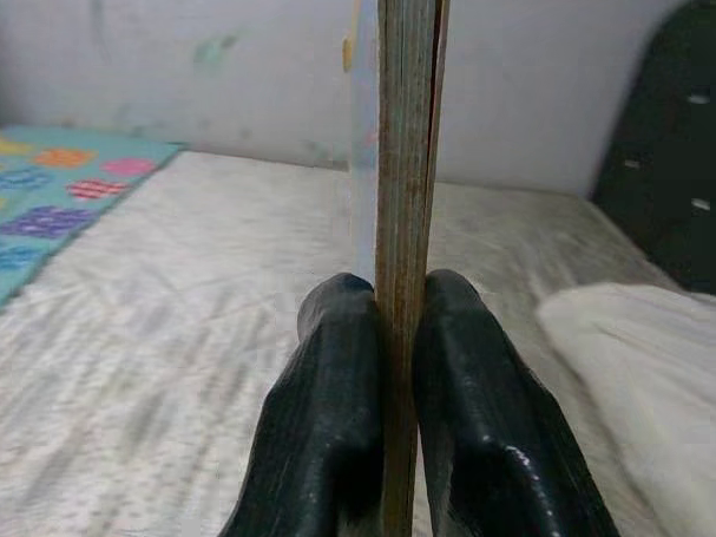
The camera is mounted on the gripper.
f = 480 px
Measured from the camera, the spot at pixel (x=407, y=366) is 9 centimeters away.
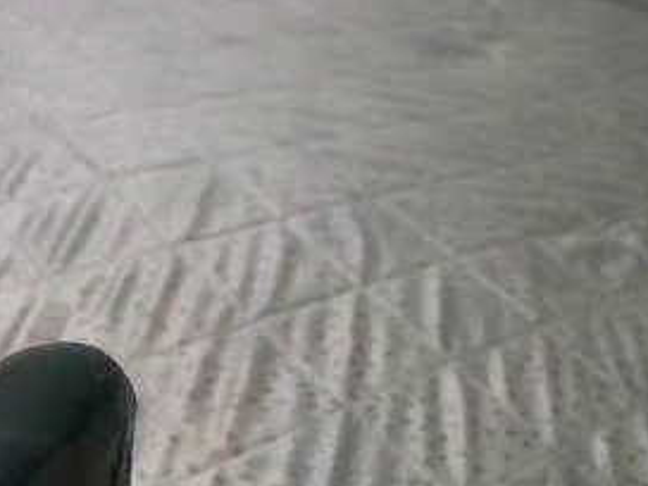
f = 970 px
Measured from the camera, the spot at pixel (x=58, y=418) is 8 centimeters away.
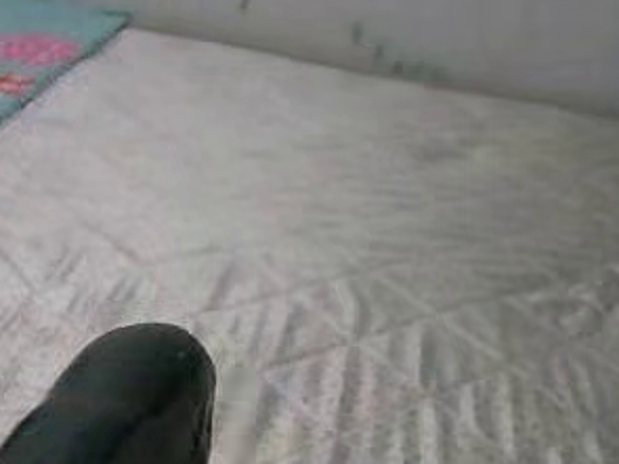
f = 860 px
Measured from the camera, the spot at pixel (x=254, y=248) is 90 centimeters away.
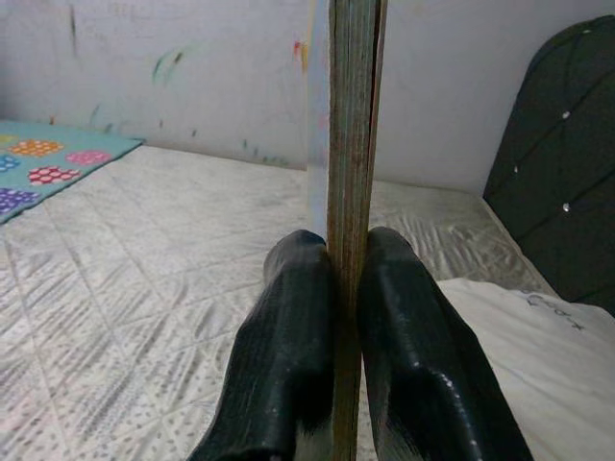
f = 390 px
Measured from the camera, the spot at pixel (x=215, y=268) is 81 centimeters away.
